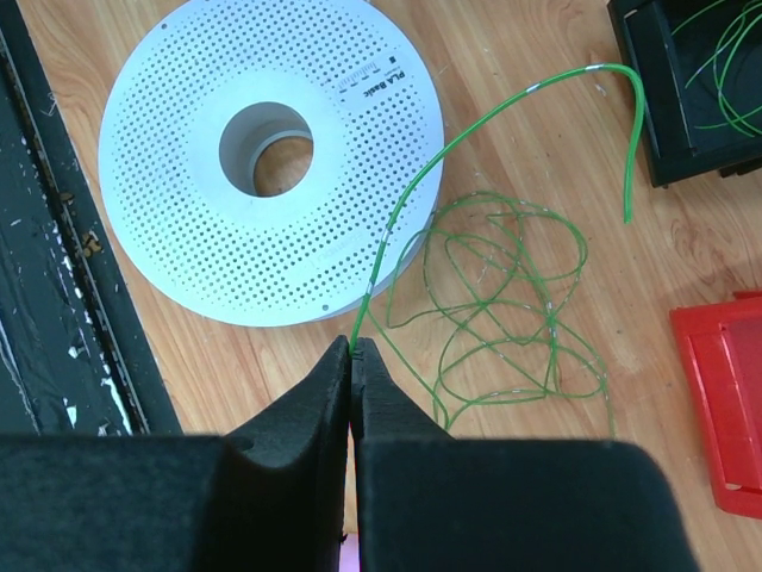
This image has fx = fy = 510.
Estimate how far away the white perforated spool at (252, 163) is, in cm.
29.5
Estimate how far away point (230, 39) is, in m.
0.291
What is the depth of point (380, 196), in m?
0.281
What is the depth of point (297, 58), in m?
0.288
